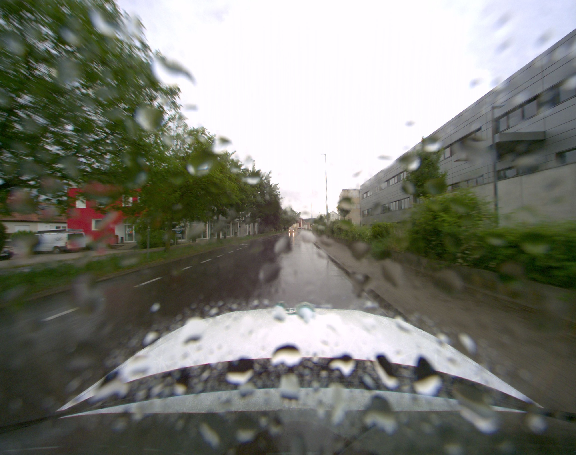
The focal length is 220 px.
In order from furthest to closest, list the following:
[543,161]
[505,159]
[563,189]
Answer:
[505,159]
[543,161]
[563,189]

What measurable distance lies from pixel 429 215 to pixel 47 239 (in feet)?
102

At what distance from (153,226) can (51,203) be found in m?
7.14

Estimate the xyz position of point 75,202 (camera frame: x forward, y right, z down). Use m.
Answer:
(6.86, -6.89, -0.74)

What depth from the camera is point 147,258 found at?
9.91 metres

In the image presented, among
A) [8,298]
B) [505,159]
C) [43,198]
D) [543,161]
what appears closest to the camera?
[8,298]

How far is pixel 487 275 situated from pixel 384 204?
3838 centimetres

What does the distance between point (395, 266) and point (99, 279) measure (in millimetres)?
9260

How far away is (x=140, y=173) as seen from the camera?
24.7ft

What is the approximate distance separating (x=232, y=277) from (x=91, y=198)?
6.03m

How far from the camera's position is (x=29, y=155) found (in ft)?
15.8

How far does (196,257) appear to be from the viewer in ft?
37.2

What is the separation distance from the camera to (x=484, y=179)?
58.2ft

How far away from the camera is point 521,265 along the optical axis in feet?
11.9

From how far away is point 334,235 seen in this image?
2164 centimetres

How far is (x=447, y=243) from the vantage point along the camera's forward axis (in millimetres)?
5243

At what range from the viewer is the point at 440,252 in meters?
5.63

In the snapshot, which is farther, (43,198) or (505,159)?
(505,159)

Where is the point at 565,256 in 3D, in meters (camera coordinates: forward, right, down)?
(2.91, 3.69, 0.41)

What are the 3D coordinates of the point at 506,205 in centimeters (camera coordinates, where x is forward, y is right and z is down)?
(1300, 1295, -121)

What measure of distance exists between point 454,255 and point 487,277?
3.36 ft

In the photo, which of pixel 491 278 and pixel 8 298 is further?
pixel 8 298
